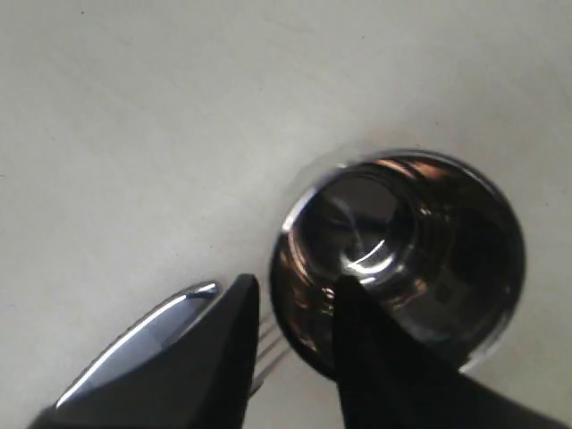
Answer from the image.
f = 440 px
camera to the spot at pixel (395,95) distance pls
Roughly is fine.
0.20m.
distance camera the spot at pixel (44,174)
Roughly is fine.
0.20m.
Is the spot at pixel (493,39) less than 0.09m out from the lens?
No.
